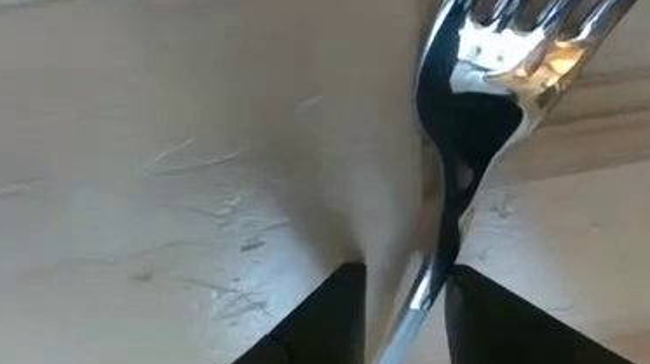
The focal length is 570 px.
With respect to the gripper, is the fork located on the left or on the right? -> Aligning the TCP with the fork requires a shift to the right.
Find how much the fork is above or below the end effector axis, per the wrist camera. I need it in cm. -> In the eye-in-hand camera, the up/down gap between the gripper's aim and the fork is 4.4 centimeters up.
